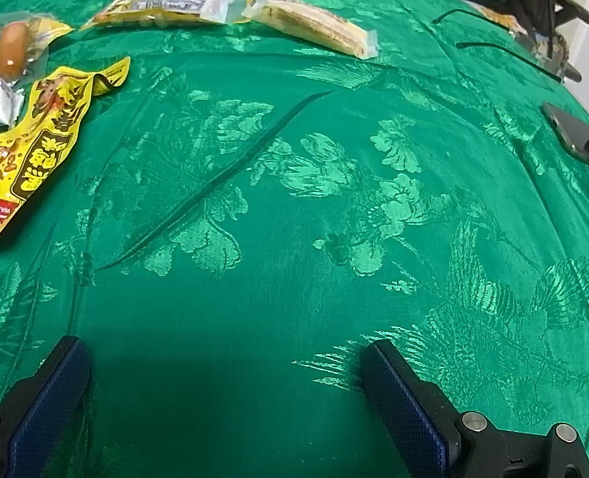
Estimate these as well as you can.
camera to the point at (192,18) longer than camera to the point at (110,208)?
yes
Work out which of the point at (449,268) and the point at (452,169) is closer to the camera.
point at (449,268)
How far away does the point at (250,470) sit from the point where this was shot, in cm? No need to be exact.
9
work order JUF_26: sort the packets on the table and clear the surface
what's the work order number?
it's JUF_26
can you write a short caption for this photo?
a gripper hovers over a shiny green patterned cloth with a few packets near the far edge.
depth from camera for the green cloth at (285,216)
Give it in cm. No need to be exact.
15
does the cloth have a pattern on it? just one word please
yes
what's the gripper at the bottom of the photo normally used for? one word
grasping
